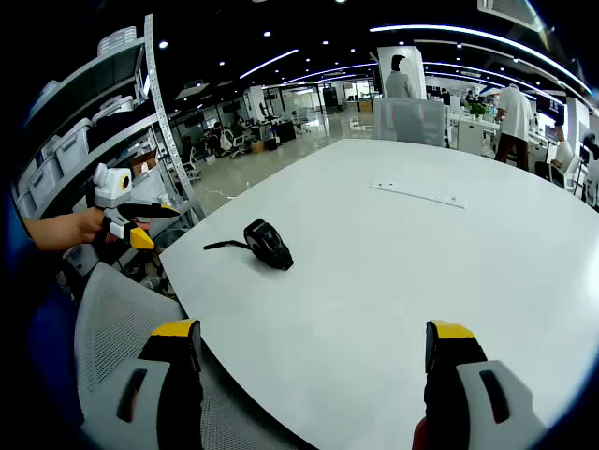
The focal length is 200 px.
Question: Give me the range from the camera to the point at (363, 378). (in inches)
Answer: 7.6 in.

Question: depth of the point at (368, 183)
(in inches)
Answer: 23.7 in.

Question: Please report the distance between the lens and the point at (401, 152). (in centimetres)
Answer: 79.9 cm.

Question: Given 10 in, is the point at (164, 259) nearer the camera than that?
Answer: No.

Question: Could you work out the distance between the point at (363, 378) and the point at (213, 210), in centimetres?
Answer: 295.4 cm.

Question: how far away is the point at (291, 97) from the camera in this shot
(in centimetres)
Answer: 552.0 cm.

